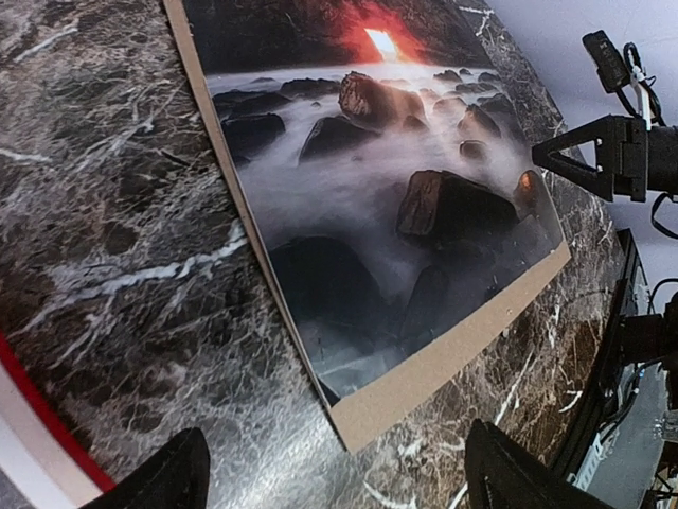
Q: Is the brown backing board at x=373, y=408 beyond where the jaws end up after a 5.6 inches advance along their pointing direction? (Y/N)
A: N
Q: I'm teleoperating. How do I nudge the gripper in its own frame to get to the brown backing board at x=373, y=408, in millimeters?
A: Move 22 millimeters right, 69 millimeters down and 78 millimeters forward.
